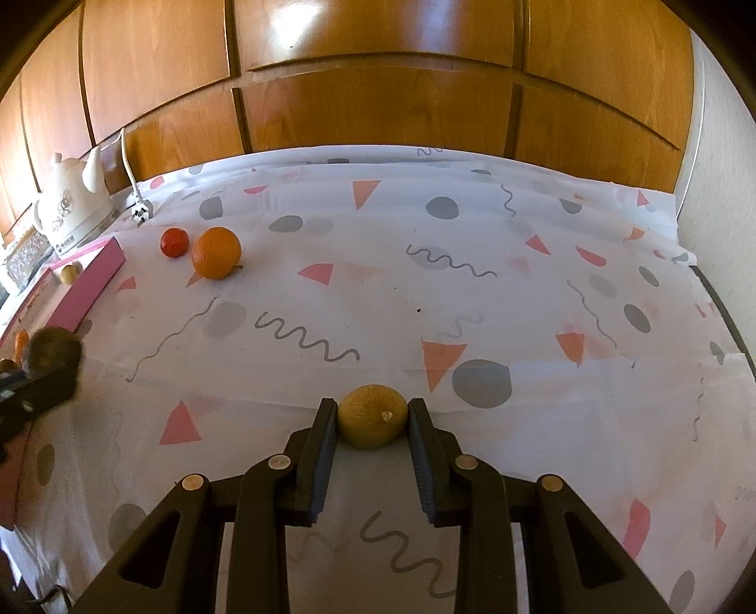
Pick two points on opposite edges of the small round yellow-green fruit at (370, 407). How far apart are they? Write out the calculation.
True size ≈ 2.5 cm
Edges: (367, 385), (377, 447)
Size in the image = √((377 − 367)² + (447 − 385)²) = 63 px
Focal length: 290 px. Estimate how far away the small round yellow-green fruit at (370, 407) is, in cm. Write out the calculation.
Distance = focal length × true size ÷ size in the image = 290 × 2.5 ÷ 63 = 11.5 cm
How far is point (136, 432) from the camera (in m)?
0.109
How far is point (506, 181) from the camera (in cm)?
29.5
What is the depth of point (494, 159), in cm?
31.9
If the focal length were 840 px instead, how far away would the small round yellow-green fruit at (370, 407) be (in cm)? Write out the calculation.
Distance = focal length × true size ÷ size in the image = 840 × 2.5 ÷ 63 = 33.3 cm
